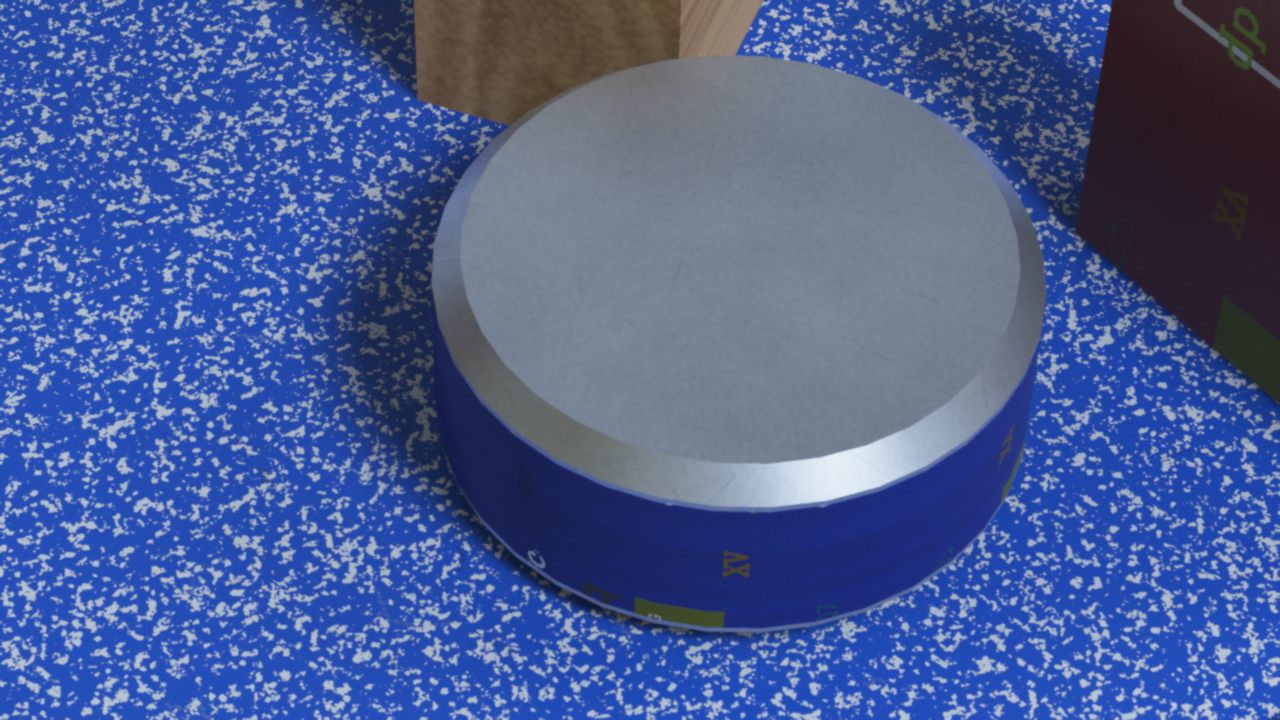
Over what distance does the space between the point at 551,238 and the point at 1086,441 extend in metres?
0.085

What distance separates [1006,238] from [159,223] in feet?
0.433

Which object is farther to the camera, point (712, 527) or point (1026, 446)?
point (1026, 446)

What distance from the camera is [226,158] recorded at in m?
0.548

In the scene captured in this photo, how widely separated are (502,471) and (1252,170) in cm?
11.3

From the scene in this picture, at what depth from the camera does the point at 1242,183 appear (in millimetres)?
500

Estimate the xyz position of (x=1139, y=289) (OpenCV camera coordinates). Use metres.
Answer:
(0.075, -0.011, 0.534)

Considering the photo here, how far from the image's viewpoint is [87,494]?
504 millimetres

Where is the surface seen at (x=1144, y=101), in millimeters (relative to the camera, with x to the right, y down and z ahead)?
(72, -37, 510)

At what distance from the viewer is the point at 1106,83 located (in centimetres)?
51.5

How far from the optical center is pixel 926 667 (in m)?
0.487

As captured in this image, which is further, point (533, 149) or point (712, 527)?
point (533, 149)

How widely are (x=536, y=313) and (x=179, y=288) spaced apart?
7.4 centimetres

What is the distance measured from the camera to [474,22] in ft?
1.773

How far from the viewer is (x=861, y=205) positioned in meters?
0.496

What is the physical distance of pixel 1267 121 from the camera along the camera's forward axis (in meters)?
0.489
